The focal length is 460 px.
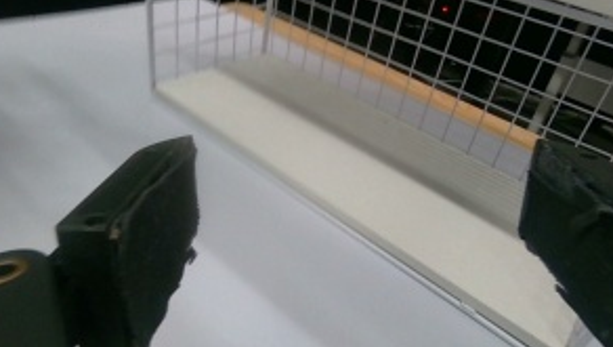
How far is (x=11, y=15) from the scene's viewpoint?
585 mm

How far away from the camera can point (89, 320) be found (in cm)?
6.5

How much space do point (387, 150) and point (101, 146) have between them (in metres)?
0.24

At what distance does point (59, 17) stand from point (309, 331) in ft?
1.70

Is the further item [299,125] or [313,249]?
[299,125]

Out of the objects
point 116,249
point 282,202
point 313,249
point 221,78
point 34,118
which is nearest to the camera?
point 116,249

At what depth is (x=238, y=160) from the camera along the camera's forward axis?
384mm

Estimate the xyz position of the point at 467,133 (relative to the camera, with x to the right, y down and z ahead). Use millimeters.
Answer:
(168, -42, 471)

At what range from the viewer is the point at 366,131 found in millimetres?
427

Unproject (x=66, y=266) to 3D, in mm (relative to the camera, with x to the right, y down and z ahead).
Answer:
(-32, 12, 62)

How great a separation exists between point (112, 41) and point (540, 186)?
1.792 feet

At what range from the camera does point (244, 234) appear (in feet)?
1.05

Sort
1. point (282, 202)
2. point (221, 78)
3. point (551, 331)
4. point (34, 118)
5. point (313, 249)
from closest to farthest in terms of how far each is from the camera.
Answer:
point (551, 331), point (313, 249), point (282, 202), point (34, 118), point (221, 78)

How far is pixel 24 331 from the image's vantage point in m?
0.05

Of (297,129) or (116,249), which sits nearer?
(116,249)

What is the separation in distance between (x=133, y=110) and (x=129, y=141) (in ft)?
0.17

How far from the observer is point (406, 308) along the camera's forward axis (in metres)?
0.29

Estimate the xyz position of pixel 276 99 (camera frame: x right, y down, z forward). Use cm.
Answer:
(-3.0, -7.3, 44.8)

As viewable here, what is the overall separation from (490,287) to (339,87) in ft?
0.90

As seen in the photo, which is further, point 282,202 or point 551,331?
point 282,202

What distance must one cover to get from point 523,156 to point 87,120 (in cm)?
40.9

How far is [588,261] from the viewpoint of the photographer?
3.02 inches

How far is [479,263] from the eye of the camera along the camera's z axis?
1.011 ft
